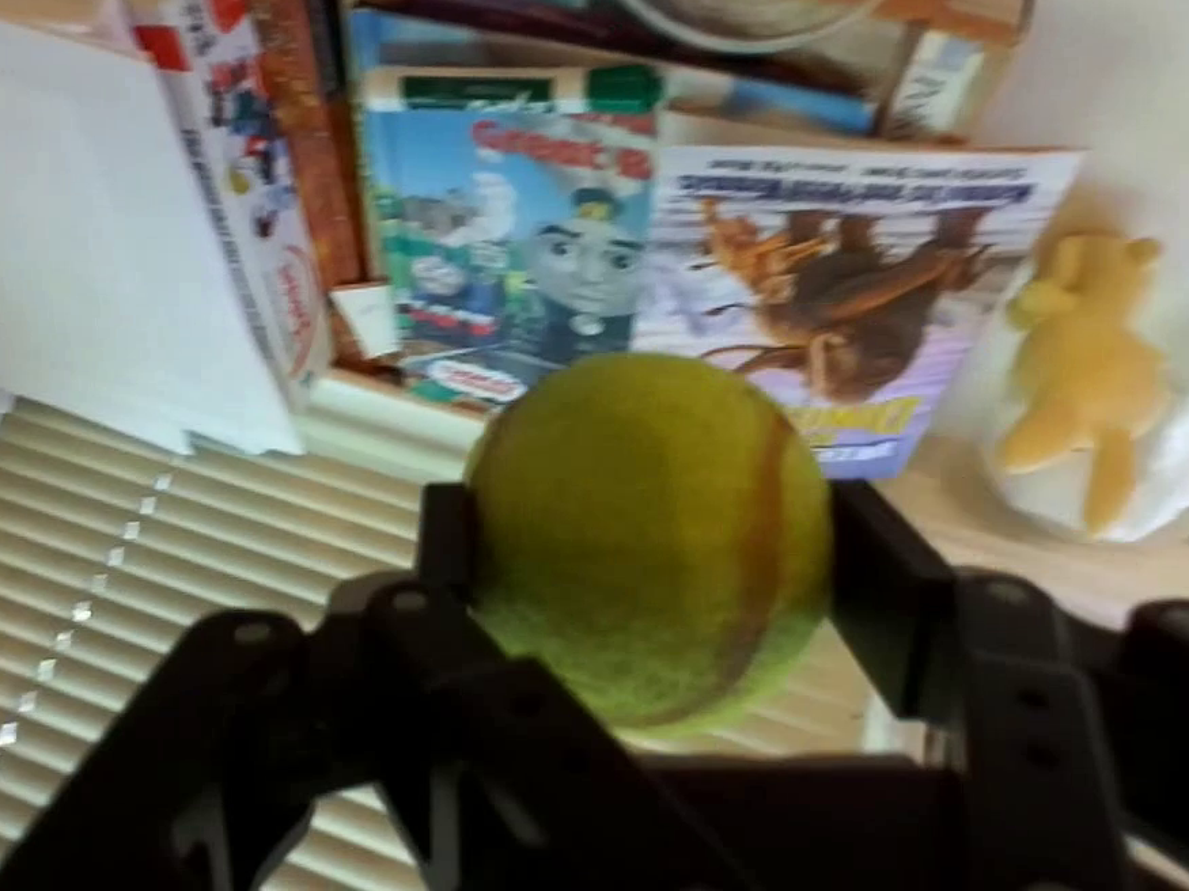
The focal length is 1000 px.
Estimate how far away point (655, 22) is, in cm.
36.4
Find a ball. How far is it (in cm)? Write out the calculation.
Pixel: (650, 538)
Edge pixels: (497, 417), (802, 648)
Size in pixels = sqrt((802 - 497)**2 + (648 - 417)**2) = 383 px
Real size ~ 5.7 cm
Depth = focal length * real size / size in pixels = 1000 * 5.7 / 383 = 14.9 cm
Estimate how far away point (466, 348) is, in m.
0.553
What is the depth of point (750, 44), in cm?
35.6
